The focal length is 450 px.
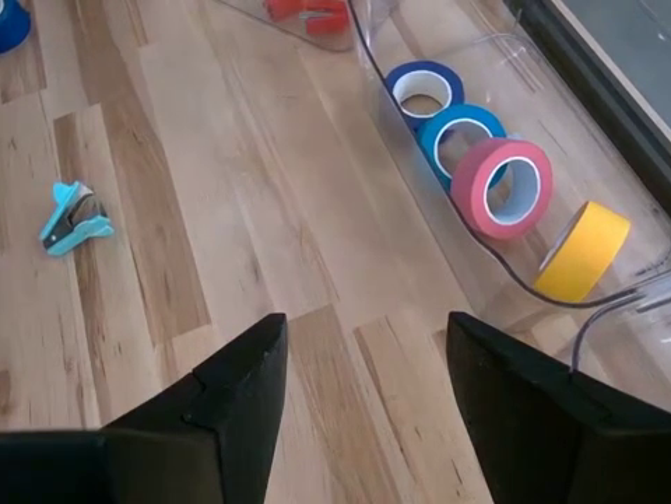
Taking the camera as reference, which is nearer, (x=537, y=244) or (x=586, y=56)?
(x=537, y=244)

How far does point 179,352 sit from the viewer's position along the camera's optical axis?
308 millimetres

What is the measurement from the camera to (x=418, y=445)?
0.901ft

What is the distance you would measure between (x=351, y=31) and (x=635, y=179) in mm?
257

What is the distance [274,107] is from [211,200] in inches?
3.84

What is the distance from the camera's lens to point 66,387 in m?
0.306

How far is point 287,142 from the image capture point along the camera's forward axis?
14.43 inches

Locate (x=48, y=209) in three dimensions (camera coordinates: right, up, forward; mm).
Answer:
(-232, 34, 362)

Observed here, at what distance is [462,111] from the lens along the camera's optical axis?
30.3cm

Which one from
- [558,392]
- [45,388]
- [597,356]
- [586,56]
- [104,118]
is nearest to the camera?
[558,392]

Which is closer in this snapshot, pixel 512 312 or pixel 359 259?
pixel 512 312

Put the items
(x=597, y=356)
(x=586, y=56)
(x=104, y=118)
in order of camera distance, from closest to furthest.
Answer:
(x=597, y=356), (x=586, y=56), (x=104, y=118)

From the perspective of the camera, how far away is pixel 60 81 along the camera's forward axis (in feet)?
1.357

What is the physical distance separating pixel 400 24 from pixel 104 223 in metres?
0.299

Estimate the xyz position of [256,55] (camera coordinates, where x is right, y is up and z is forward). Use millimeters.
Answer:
(-71, 175, 404)

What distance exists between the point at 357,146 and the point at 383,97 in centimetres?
4.5

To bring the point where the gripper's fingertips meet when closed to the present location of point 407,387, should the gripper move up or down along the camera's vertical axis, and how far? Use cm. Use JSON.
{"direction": "down", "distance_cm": 6.6}

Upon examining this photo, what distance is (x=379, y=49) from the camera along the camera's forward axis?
15.51 inches

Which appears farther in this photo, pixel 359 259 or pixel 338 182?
pixel 338 182

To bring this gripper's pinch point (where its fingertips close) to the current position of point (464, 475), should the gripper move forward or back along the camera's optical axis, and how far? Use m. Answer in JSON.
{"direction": "forward", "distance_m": 0.157}

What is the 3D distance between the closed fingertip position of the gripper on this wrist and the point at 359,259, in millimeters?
214

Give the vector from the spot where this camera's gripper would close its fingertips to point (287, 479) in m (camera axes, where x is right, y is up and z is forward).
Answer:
(-0.038, -0.119, 0.164)

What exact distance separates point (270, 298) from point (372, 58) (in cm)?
22.5

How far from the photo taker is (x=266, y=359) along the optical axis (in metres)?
0.082

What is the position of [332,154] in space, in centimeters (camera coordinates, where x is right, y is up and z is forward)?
(-0.3, 7.6, 35.8)

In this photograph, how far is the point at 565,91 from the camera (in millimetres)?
358

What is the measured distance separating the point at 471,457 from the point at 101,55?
0.455m
